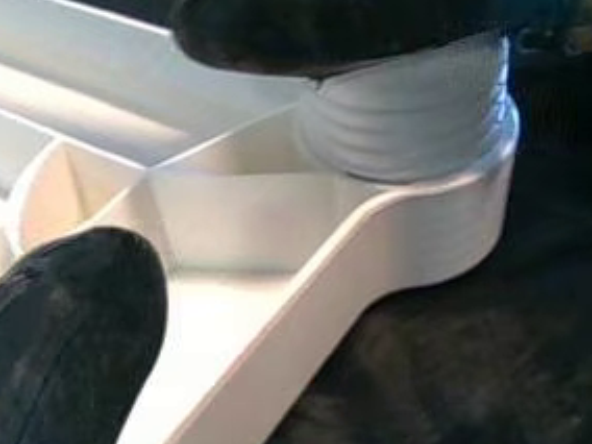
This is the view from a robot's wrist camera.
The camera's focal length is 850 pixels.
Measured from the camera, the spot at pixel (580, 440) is 0.19 m away.
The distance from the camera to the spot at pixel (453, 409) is 0.20 m.
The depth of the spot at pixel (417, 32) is 0.15 m.
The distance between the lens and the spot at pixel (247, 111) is 0.25 m.
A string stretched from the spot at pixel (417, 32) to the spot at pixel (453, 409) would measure 0.09 m.
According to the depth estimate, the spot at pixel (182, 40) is 0.15 m from the camera.
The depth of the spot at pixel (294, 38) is 0.14 m.
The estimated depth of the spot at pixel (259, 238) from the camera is 0.21 m.
